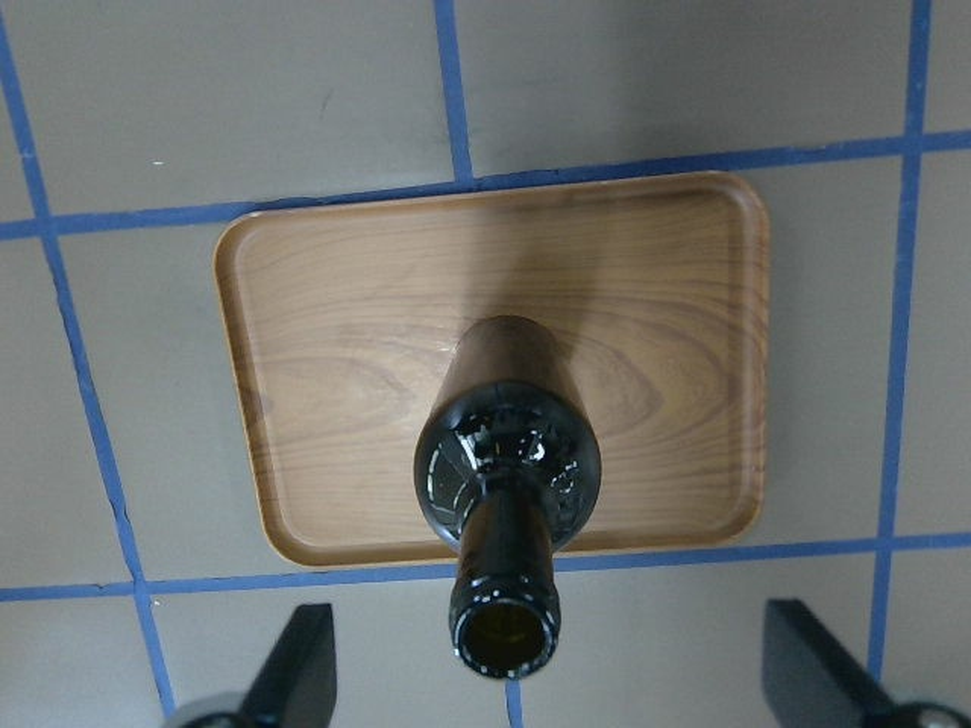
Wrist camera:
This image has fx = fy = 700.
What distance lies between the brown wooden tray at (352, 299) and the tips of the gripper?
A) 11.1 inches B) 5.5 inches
A

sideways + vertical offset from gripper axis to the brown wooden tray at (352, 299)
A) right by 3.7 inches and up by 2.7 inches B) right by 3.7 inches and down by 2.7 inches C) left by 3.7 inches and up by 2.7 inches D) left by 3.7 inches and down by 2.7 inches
C

